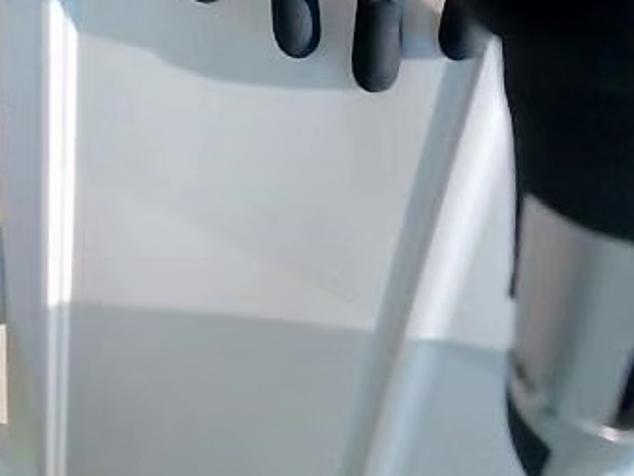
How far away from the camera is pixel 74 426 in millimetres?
228

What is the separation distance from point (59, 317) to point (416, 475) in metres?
0.13

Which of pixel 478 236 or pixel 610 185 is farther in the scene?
pixel 478 236

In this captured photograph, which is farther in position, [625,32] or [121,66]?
[121,66]

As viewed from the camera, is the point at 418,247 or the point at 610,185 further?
the point at 418,247

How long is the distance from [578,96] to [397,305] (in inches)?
4.55

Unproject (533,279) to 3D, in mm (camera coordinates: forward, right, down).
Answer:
(69, 26, 5)

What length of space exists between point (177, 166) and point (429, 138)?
0.250ft

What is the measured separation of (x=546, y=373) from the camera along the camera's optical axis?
7.2cm

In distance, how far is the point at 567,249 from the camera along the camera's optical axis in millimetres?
62

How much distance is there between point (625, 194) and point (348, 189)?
0.11m

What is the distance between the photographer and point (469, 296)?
0.15m

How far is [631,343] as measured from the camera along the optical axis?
0.06 metres

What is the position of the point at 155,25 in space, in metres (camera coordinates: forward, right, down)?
(0.165, -0.045, -0.060)

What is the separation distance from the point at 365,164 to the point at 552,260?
0.10m

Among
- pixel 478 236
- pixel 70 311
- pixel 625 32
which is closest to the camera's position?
pixel 625 32

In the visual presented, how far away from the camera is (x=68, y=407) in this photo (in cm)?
22.6

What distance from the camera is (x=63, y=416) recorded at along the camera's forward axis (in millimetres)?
229

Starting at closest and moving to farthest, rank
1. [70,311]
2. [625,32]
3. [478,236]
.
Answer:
[625,32]
[478,236]
[70,311]

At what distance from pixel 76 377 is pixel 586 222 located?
0.20 m

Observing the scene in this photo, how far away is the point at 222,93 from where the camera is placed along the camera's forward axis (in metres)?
0.17

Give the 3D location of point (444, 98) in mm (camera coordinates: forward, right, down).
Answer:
(143, 32, -35)

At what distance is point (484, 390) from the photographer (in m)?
0.16
